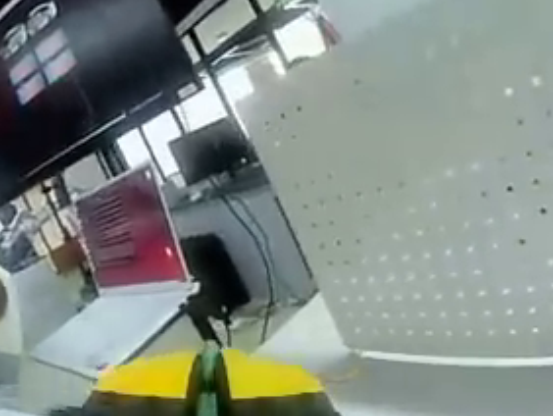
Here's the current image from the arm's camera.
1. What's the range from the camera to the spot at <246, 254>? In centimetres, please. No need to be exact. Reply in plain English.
277 cm or so.
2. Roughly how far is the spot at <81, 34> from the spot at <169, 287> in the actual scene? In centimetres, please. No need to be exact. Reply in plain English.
I get 49 cm.
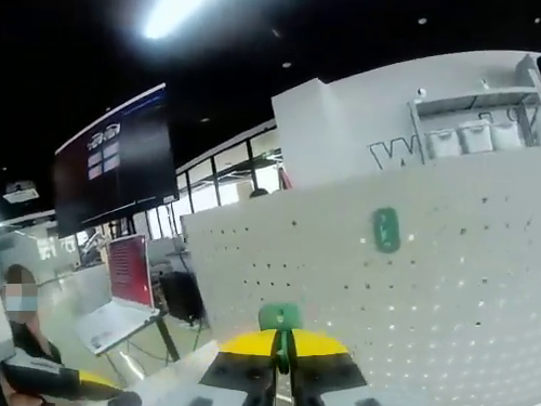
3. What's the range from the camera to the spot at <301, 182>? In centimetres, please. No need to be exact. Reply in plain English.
286 cm or so.
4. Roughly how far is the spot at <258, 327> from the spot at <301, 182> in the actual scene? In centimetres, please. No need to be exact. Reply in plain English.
I get 261 cm.
